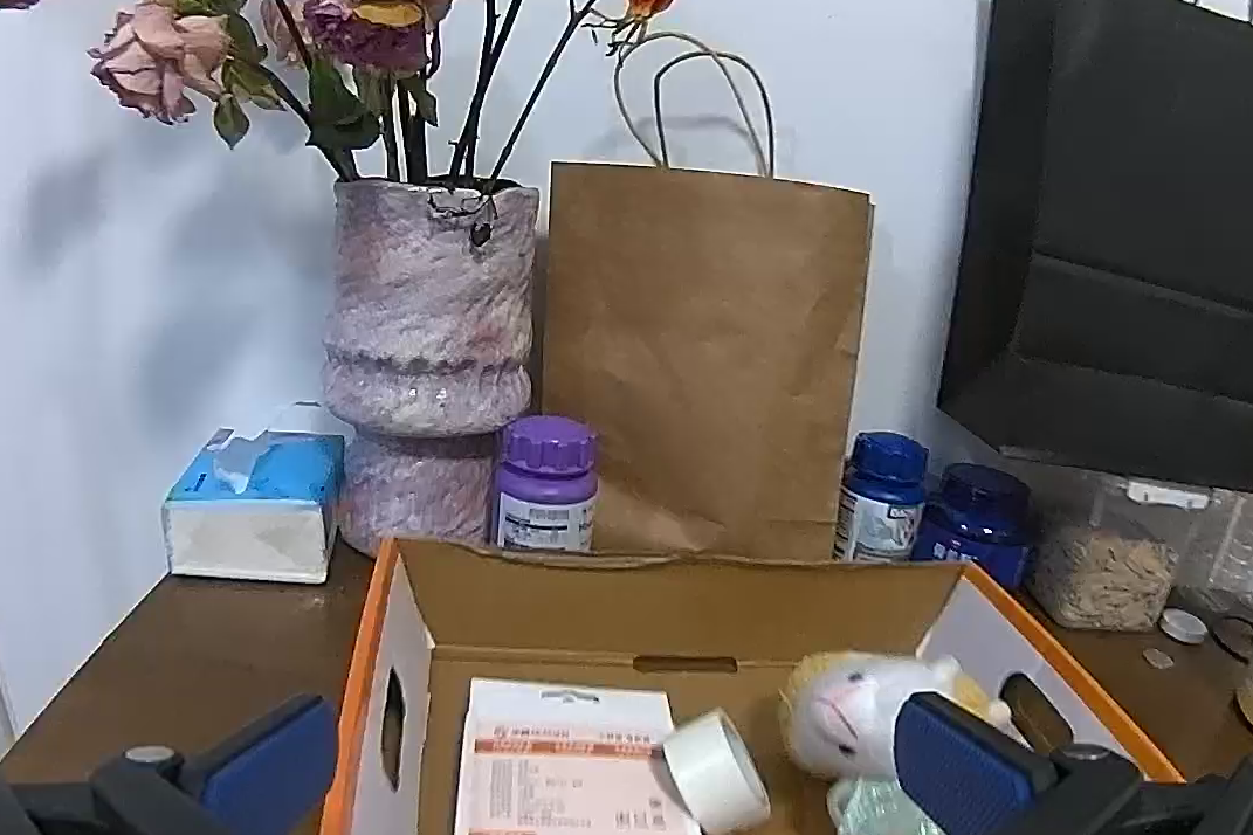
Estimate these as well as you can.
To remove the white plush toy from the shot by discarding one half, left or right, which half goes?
Right
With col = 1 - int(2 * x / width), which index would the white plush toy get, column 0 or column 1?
Column 0
